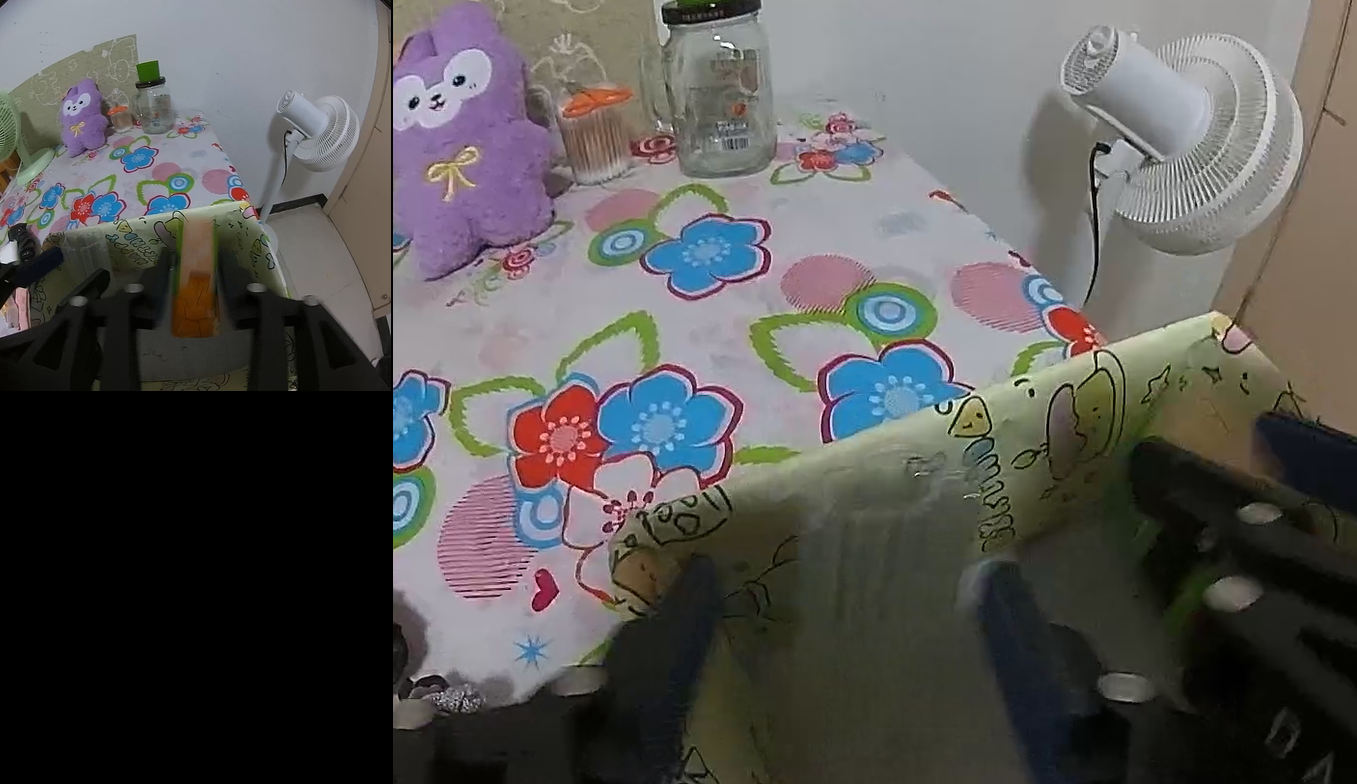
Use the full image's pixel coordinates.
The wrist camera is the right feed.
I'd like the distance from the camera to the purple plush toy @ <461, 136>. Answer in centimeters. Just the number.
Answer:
31.9
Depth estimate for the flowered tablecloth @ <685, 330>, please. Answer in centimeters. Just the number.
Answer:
30.8
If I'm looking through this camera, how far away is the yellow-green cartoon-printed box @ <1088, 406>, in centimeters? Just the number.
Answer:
16.3
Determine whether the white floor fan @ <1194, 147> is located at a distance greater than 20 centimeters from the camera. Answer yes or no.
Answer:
Yes
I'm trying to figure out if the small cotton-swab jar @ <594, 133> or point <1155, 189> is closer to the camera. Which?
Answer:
small cotton-swab jar @ <594, 133>
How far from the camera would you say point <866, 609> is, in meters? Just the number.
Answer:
0.171
